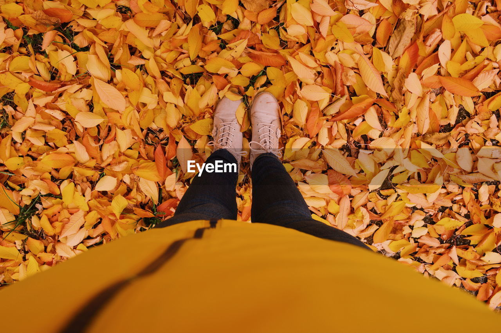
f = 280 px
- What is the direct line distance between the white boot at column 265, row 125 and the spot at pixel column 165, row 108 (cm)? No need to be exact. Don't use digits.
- Thirty-two centimetres
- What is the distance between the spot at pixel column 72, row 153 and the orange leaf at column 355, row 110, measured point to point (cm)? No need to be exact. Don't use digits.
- Ninety centimetres
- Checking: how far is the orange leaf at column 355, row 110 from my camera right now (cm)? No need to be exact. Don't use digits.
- Eighty-six centimetres
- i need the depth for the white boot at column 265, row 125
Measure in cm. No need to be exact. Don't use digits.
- Ninety-one centimetres
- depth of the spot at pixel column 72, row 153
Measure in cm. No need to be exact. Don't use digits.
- Ninety centimetres
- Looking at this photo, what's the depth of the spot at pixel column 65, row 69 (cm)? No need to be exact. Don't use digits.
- Eighty-seven centimetres
